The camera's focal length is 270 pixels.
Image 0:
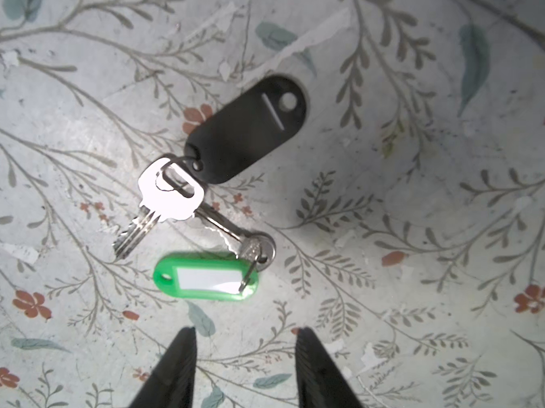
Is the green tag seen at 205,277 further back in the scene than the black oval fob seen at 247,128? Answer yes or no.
yes
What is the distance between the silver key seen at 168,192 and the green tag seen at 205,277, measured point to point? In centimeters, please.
4.1cm
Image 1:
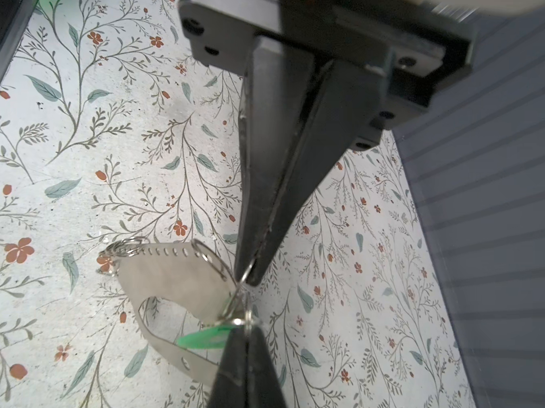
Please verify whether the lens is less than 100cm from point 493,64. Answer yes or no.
yes
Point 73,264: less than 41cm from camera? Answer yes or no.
yes
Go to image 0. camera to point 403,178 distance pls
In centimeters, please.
11.5cm
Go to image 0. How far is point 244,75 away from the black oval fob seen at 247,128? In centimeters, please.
1.7cm
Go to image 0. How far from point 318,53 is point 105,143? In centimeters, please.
8.3cm
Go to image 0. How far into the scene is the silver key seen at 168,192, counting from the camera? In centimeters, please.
10.5cm
